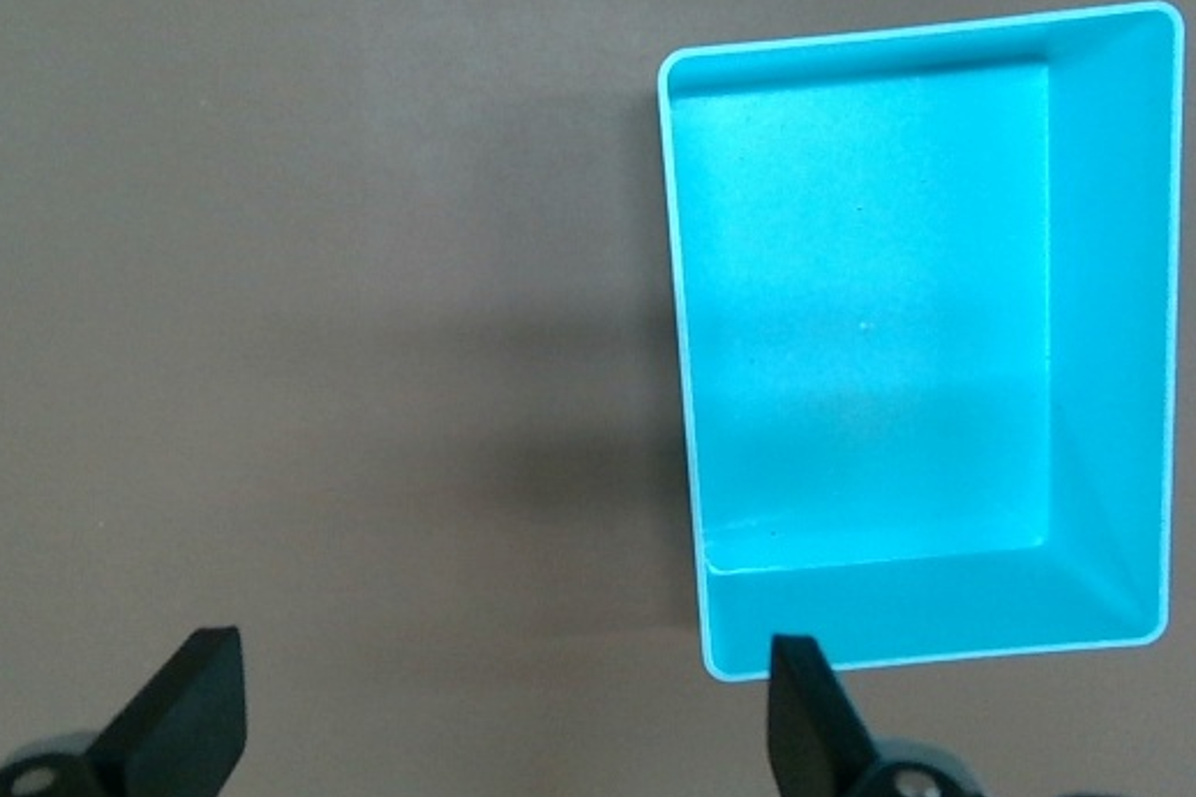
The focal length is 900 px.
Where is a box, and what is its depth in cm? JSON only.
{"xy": [1109, 303], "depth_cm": 47.0}
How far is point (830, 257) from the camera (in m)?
0.523
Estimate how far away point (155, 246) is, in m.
0.527
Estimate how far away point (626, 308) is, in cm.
53.0
